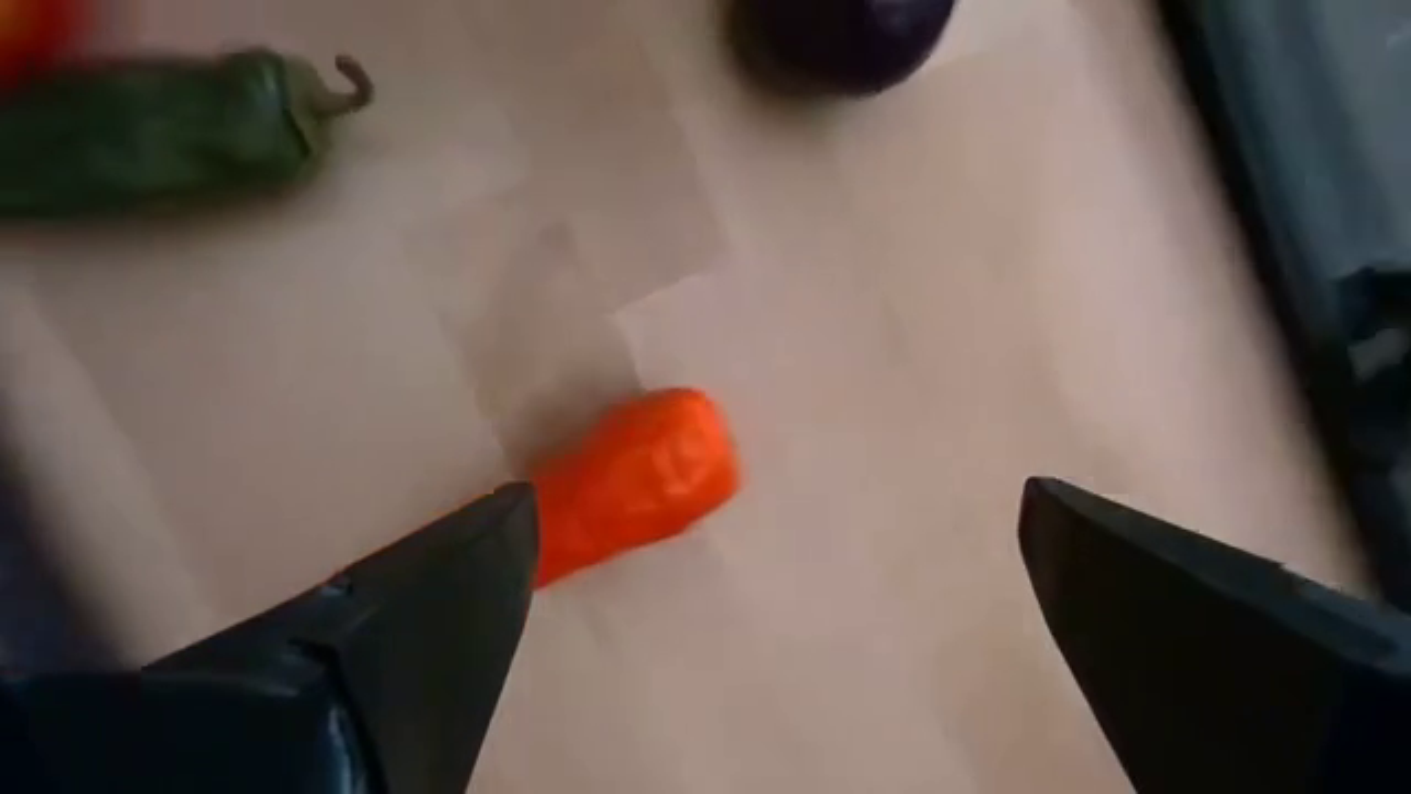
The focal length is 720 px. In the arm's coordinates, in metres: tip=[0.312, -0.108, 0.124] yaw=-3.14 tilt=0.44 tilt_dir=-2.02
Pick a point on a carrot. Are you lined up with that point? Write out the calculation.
Carrot: at (629, 479)
Going straight down, the gripper lands at: (678, 474)
Error right in the picture: about -0.014 m
Error up in the picture: about -0.001 m
Picture right, in the arm's axes = (cos(yaw), sin(yaw)) = (cos(-3.14), sin(-3.14)) = (-1.000, -0.002)
Picture up, in the arm's axes = (-sin(yaw), cos(yaw)) = (0.002, -1.000)
Move = error right * picture right + error up * picture up = -0.014 * (-1.000, -0.002) + (-0.001) * (0.002, -1.000) = (0.014, 0.001) m
New position = tip + move = (0.312, -0.108) + (0.014, 0.001) = (0.326, -0.107) m
Length of the move = sqrt(0.014^2 + 0.001^2) = 0.014 m
Lined up (within 0.02 m)? 0.014 < 0.02, so yes
